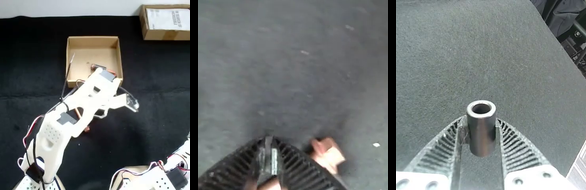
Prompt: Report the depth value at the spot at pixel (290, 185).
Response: 8.8 cm

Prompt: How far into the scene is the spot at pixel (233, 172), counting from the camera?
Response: 9.1 cm

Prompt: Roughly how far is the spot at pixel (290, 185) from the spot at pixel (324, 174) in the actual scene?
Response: 1.3 cm

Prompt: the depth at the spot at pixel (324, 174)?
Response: 9.0 cm

